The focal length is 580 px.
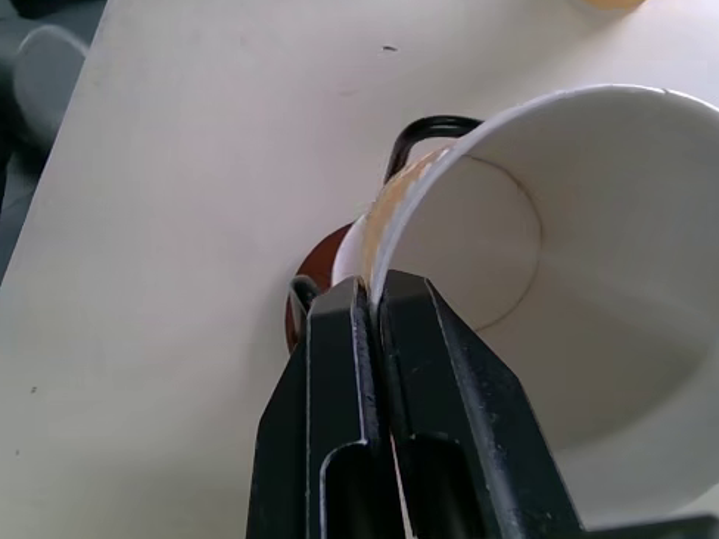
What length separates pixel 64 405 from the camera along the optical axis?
24.4 cm

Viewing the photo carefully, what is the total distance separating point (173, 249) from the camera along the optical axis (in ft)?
0.890

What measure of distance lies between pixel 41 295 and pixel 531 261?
213 mm

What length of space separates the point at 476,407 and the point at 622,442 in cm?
7.7

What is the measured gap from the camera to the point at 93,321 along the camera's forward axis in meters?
0.256

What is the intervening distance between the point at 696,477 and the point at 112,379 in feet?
0.728

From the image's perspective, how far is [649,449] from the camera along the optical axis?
119 millimetres

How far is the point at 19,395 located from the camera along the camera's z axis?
0.795 ft

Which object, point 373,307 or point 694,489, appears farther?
point 694,489

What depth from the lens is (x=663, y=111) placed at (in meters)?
0.092

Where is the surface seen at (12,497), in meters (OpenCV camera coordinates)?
(-0.145, 0.095, 0.231)

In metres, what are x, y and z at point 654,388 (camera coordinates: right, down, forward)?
(0.063, 0.025, 0.127)

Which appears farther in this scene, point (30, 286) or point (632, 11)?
point (632, 11)

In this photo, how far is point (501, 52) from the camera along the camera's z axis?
0.336 meters

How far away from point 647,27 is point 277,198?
251mm

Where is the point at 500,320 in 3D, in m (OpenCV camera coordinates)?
(0.041, 0.015, 0.173)

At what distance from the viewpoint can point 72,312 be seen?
0.838ft

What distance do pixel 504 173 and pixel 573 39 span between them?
0.236 meters

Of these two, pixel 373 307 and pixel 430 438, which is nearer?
pixel 430 438

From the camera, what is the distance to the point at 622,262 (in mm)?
140

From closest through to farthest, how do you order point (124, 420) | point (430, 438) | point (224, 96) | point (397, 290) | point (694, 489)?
1. point (430, 438)
2. point (397, 290)
3. point (694, 489)
4. point (124, 420)
5. point (224, 96)

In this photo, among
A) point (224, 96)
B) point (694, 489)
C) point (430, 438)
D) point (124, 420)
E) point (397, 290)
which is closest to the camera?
point (430, 438)

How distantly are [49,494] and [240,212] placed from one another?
5.91 inches
